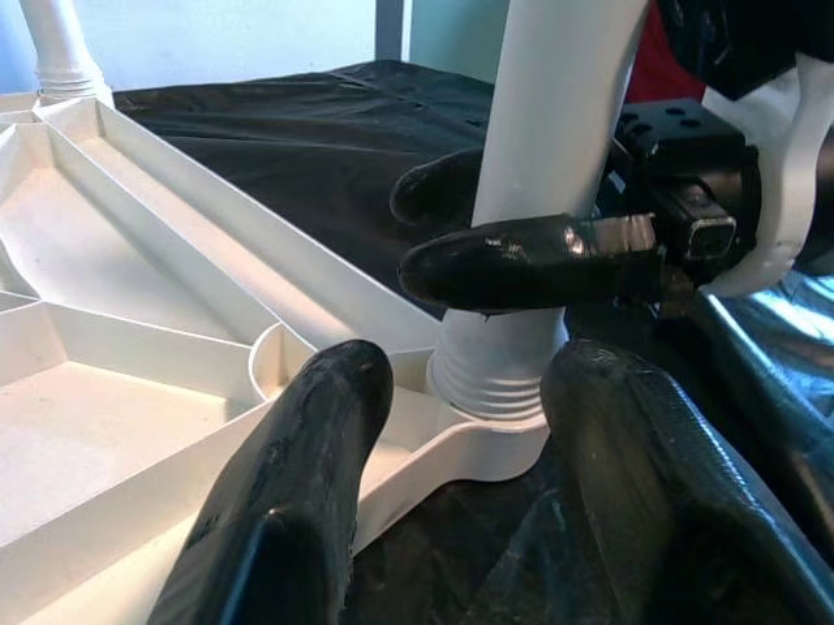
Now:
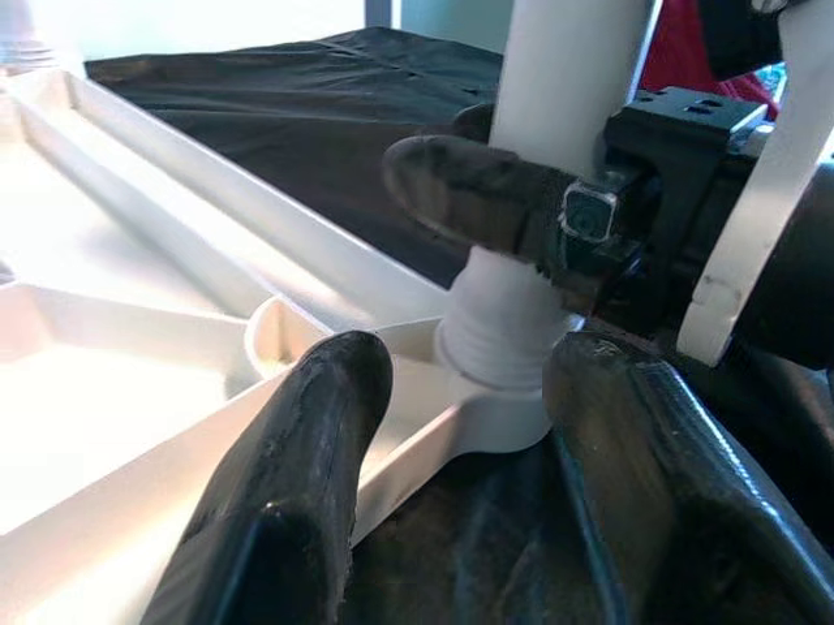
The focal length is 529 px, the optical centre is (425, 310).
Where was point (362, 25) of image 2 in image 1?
[373, 57]
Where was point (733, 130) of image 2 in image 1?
moved
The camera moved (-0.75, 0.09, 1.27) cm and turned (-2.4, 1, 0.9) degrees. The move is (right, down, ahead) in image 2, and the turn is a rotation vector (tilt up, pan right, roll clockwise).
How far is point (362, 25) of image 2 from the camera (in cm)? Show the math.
In image 1: (373, 57)
Lens distortion: small
With the camera's turn undone = (373, 57) rotated by (2.4, -1, -0.9) degrees = (358, 30)
Parallax in y = 30 - 25 = 5 px, too small to triangulate
Estimated depth ~ 84.0 cm
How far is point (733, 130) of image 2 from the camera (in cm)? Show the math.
In image 1: it moved, so can't triangulate
Estimated depth ~ 11.1 cm
